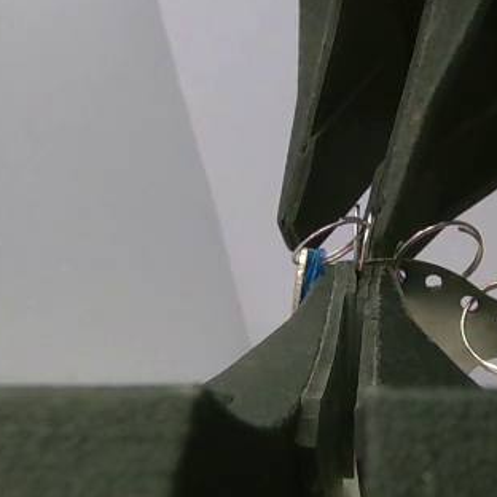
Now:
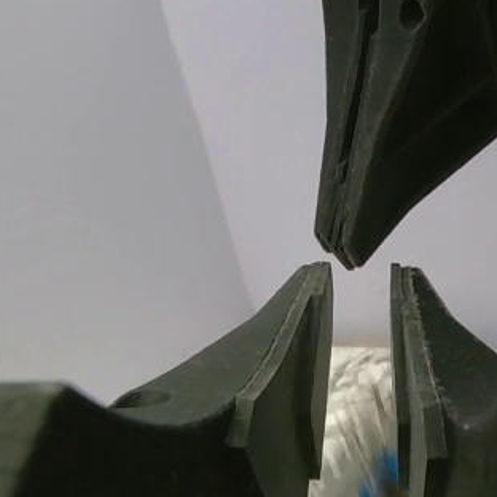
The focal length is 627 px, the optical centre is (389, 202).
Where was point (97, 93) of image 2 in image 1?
[106, 141]
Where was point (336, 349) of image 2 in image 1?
hidden
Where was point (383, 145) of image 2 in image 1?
moved
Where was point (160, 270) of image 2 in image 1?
[162, 318]
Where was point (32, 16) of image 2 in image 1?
[44, 67]
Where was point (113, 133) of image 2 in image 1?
[120, 181]
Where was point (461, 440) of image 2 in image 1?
on the gripper
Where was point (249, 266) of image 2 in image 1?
[252, 314]
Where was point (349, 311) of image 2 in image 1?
hidden
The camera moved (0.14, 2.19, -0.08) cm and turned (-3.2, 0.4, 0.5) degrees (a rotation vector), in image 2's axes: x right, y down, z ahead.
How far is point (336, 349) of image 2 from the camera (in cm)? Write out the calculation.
Same point in image 1: hidden, so can't triangulate
Estimated depth ≈ 92.5 cm
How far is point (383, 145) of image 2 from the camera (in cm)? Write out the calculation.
Same point in image 1: it moved, so can't triangulate
Estimated depth ≈ 19.6 cm
